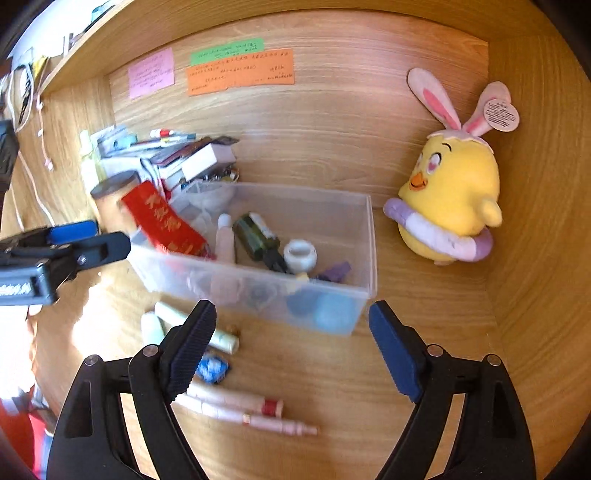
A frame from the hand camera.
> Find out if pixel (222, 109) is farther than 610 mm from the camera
Nope.
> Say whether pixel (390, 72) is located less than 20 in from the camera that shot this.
Yep.
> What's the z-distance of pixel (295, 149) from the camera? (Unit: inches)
The depth is 14.4 in.
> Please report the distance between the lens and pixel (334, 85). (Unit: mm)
About 281 mm.
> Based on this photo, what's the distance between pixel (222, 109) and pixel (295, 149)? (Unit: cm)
About 15.5 cm.
